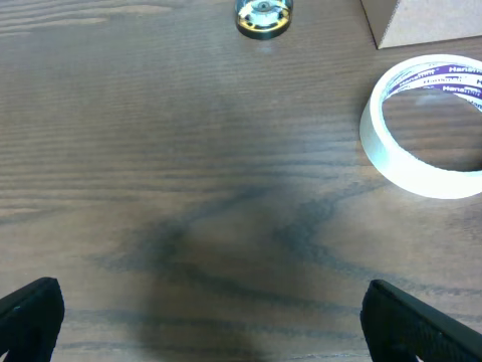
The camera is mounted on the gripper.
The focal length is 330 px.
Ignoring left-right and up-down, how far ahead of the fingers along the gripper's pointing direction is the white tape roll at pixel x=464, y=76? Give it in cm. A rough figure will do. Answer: 14 centimetres
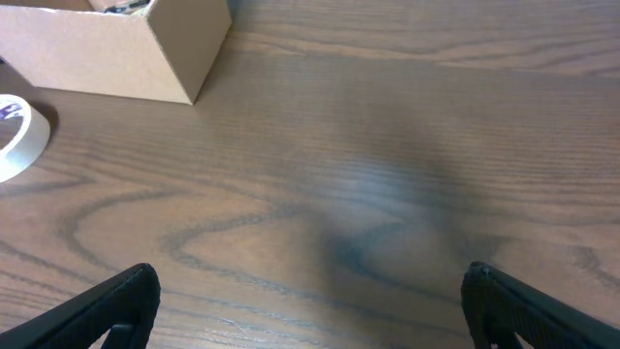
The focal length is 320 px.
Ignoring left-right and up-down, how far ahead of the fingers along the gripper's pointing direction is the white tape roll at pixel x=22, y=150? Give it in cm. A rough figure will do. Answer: 19 centimetres
